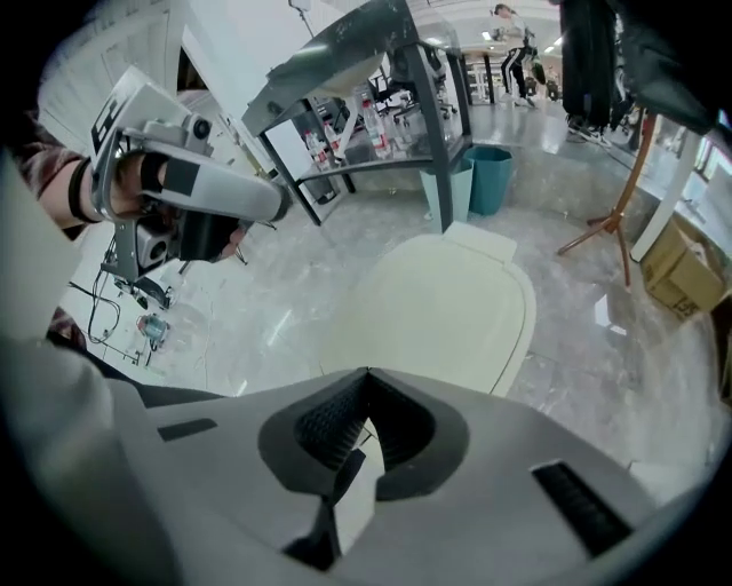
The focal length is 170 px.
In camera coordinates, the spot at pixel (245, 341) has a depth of 852 mm.
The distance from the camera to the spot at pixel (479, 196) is 685 mm.
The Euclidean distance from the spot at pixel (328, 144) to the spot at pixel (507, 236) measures 1282 mm.
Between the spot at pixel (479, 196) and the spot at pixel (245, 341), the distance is 1463 mm.
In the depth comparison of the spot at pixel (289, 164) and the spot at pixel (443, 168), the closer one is the spot at pixel (443, 168).
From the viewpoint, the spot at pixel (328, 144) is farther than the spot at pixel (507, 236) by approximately 370 mm.
